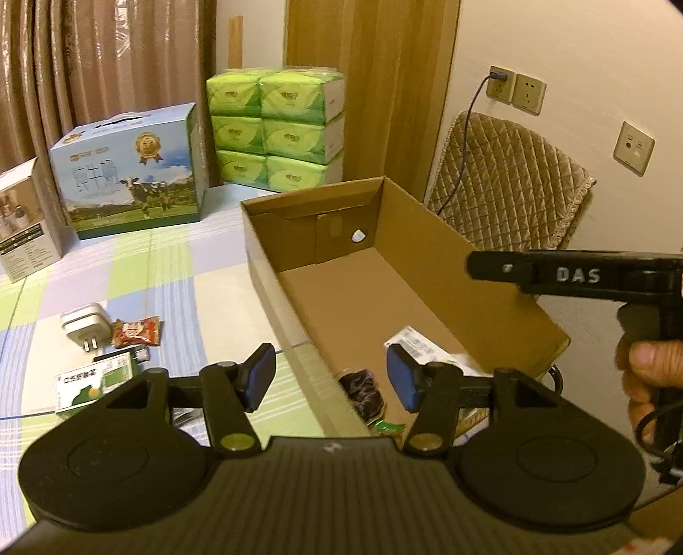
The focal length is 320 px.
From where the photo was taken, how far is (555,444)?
51mm

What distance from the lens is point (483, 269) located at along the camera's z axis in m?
0.184

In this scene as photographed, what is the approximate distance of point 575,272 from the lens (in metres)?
0.123

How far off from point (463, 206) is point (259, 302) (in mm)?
629

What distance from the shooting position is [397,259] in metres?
0.479

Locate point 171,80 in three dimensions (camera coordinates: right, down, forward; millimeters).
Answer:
(-714, -834, 1036)

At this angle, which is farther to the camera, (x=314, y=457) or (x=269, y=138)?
(x=269, y=138)

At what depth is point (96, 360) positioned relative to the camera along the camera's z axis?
12.19 inches

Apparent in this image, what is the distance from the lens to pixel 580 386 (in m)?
0.661

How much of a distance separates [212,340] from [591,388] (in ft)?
2.915

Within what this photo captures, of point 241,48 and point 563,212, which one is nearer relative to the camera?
point 563,212

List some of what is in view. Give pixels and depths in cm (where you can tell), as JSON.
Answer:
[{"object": "red candy packet", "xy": [137, 332], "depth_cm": 34.2}, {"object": "open brown cardboard box", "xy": [474, 307], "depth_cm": 35.7}, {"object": "small green-and-white carton", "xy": [89, 384], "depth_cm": 26.1}, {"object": "barcode", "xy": [421, 343]}, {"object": "dark round snack", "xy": [363, 386], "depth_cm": 30.5}, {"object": "checked tablecloth", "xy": [169, 278], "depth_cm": 43.7}]

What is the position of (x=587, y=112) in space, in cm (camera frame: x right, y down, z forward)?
(54.0, -35.6, 47.7)

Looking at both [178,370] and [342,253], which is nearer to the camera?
[178,370]

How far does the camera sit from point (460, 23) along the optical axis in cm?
64.8

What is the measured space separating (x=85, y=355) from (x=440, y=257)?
19.06 inches

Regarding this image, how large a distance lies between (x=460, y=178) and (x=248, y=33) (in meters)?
0.714

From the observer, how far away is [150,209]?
1.635 ft
